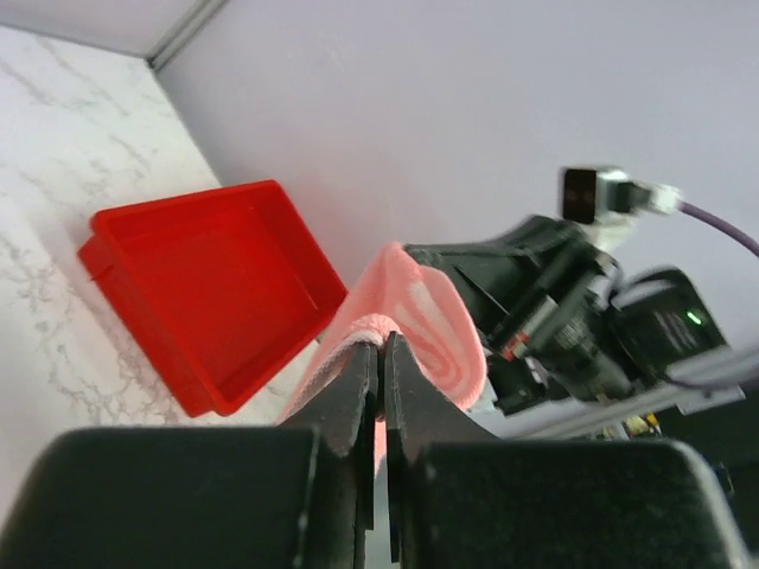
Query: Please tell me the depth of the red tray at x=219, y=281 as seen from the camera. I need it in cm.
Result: Roughly 76.3 centimeters from the viewpoint.
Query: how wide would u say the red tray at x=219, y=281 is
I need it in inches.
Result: Approximately 11.3 inches.
